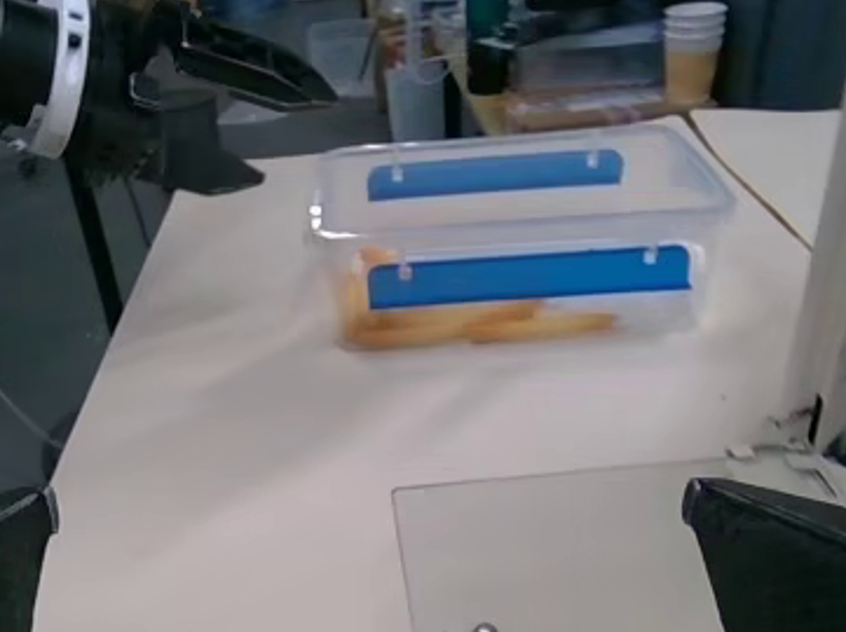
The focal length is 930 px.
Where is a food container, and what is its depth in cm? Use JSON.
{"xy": [544, 237], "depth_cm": 42.0}
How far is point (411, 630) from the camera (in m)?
0.30
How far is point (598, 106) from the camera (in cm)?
106.9
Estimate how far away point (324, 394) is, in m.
0.44
